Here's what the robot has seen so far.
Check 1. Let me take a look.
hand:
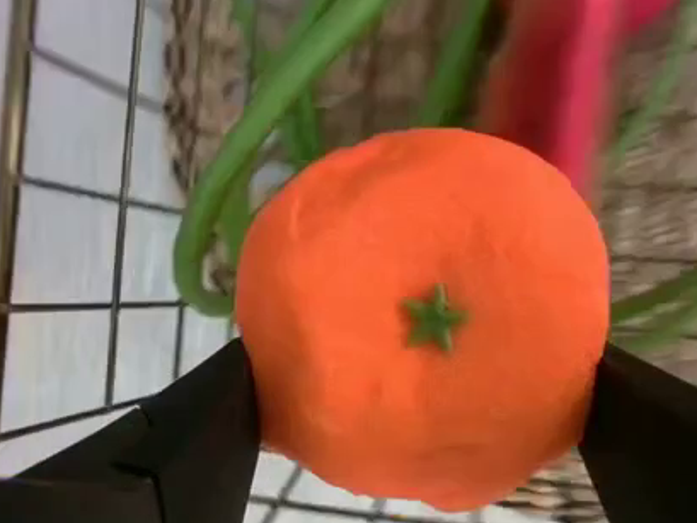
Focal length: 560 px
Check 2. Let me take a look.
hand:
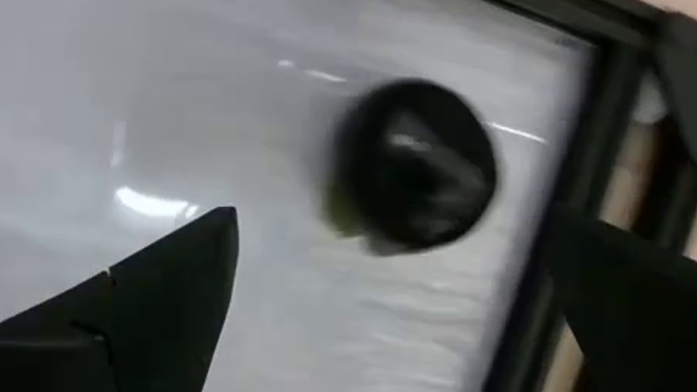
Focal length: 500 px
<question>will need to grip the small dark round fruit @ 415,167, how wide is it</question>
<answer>Approx. 5.5 cm.</answer>
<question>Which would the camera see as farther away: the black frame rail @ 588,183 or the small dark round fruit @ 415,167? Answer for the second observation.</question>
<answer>The black frame rail.</answer>
